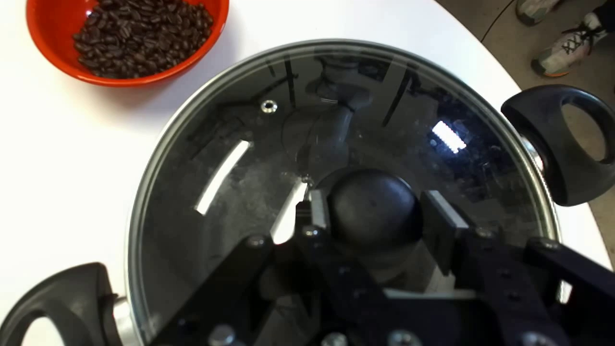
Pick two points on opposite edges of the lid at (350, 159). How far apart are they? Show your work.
Real span: about 22.7 cm
Opposite edges: (132, 215), (504, 120)
Span in pixels = sqrt((504 - 132)^2 + (215 - 120)^2) = 384 px
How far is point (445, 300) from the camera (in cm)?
9.7
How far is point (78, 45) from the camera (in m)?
0.309
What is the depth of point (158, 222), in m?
0.200
